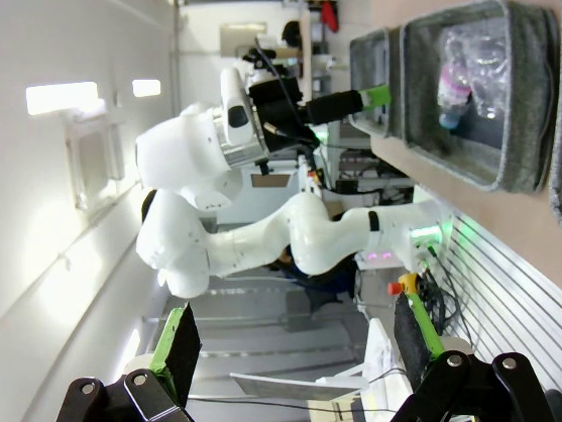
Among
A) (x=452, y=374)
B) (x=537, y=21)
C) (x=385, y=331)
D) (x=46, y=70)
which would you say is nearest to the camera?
(x=452, y=374)

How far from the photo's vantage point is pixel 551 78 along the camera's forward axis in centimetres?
30.3

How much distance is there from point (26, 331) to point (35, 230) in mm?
616

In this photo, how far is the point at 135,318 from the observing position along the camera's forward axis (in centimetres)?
326.7

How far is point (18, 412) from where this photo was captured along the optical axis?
1.46m

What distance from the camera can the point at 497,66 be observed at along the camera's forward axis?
41.5cm

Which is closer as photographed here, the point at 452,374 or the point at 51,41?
the point at 452,374

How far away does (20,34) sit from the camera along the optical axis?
1637 millimetres

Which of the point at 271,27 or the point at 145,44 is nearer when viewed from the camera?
the point at 145,44

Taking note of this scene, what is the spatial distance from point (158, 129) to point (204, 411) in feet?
9.67

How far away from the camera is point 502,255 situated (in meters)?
0.64

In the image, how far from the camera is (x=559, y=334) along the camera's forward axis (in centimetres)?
45.8

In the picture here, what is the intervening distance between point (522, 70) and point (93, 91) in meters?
3.05

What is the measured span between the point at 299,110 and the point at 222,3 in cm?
511.3

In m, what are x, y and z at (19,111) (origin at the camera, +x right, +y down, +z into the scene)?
(-1.531, -0.582, 1.736)

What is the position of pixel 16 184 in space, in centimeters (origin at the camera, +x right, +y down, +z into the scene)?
(-151.0, -15.3, 173.7)

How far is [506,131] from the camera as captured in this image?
0.33 metres

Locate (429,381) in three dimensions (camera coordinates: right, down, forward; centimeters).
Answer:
(3.9, 4.5, 8.5)

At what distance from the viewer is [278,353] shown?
378.0 cm

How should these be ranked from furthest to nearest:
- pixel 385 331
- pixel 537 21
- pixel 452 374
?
pixel 385 331
pixel 537 21
pixel 452 374

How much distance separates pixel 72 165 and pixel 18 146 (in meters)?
0.61

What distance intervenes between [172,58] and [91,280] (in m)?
3.37

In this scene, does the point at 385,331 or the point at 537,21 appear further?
the point at 385,331
